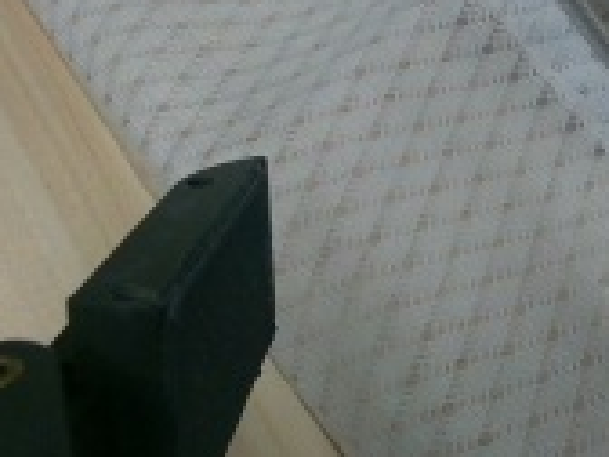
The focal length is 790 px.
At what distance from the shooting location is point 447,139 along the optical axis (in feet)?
0.454

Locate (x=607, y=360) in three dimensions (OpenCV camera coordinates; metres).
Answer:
(0.048, 0.021, 0.121)

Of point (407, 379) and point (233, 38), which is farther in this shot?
point (233, 38)

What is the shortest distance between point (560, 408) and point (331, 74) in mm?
71

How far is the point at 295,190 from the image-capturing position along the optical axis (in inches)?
5.49

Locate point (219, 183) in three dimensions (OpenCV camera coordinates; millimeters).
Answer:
(-9, -5, 92)

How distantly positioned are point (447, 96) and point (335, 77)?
0.021 meters

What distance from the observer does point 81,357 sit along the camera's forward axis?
7.3 centimetres

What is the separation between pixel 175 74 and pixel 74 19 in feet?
0.081

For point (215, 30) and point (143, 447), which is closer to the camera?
point (143, 447)

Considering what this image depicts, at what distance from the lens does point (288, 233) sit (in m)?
0.137

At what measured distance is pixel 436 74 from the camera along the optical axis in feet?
0.470

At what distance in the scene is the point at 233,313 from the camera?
8.6cm

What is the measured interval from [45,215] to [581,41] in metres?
0.100

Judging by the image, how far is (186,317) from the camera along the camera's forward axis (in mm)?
74

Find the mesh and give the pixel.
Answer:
(516, 270)

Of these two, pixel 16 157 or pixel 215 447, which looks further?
pixel 16 157

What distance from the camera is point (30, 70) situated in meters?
0.156
